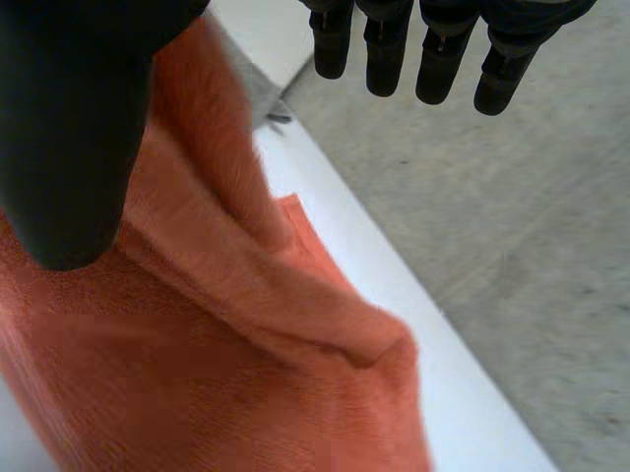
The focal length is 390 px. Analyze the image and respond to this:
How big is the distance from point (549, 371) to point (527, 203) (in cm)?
20.7

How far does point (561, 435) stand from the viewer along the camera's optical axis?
422 millimetres

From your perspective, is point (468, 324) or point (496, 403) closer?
point (496, 403)

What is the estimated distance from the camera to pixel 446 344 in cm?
44.9

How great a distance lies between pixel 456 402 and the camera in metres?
0.345

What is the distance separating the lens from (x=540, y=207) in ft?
1.602

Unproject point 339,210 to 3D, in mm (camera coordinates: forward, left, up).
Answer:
(529, -37, 30)

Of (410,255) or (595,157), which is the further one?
(410,255)

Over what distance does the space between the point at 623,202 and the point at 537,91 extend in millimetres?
186

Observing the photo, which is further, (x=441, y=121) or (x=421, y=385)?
(x=441, y=121)

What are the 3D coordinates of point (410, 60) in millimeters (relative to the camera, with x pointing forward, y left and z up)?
(672, -173, 300)

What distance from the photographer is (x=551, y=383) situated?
0.439m

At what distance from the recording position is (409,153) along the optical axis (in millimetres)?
631

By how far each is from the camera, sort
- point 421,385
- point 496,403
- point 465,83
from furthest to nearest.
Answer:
point 465,83 > point 496,403 > point 421,385

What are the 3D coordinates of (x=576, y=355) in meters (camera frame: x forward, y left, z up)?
(0.430, -0.297, -0.138)

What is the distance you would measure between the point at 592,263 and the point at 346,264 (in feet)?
0.956

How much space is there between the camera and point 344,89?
75.8 cm

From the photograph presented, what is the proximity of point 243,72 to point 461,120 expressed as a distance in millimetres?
328

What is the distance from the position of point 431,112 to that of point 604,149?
246 millimetres

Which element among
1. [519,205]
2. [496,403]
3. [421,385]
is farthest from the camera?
[519,205]

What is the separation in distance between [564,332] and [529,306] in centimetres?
4.6

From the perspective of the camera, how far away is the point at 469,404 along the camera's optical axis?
0.365m

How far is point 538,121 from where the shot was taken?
51.4 cm
